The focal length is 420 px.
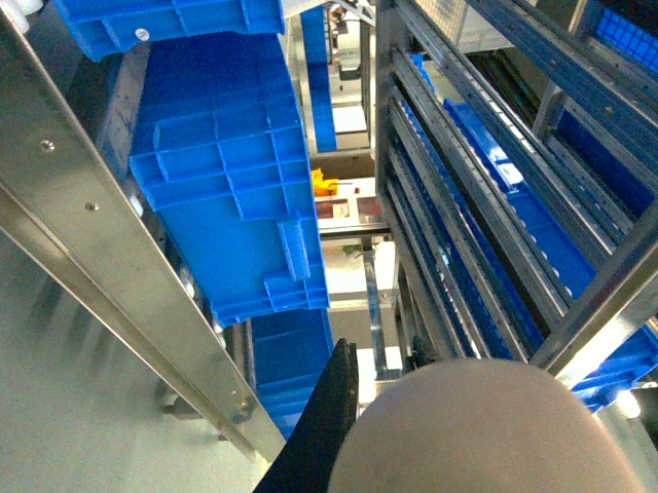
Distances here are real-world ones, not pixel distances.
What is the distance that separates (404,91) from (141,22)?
1064 millimetres

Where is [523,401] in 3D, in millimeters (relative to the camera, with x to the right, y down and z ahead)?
(34, 26, 74)

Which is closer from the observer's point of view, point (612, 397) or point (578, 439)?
point (578, 439)

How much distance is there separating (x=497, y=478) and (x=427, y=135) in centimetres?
115.4

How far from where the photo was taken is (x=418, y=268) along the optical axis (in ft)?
4.30

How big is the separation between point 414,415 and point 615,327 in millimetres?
570

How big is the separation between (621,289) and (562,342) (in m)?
0.14

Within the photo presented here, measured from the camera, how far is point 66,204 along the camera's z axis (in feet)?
1.04

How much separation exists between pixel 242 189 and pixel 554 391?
354 mm

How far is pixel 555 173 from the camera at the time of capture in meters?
0.62

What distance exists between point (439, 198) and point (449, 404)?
103.7 centimetres

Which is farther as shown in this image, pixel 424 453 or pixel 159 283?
pixel 159 283

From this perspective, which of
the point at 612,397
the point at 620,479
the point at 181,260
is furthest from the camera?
the point at 612,397

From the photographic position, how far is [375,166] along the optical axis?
1519 mm

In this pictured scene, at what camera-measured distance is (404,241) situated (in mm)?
1439

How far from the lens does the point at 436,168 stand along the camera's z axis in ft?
3.56

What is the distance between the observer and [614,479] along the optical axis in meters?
0.07

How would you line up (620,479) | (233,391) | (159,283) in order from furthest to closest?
(233,391), (159,283), (620,479)

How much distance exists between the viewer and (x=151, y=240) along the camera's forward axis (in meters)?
0.34

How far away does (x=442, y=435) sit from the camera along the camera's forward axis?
7.0cm

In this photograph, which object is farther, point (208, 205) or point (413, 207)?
point (413, 207)

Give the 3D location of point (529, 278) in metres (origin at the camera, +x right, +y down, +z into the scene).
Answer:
(0.311, 0.037, 0.664)

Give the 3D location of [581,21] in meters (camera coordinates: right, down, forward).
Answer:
(0.655, -0.631, 1.098)
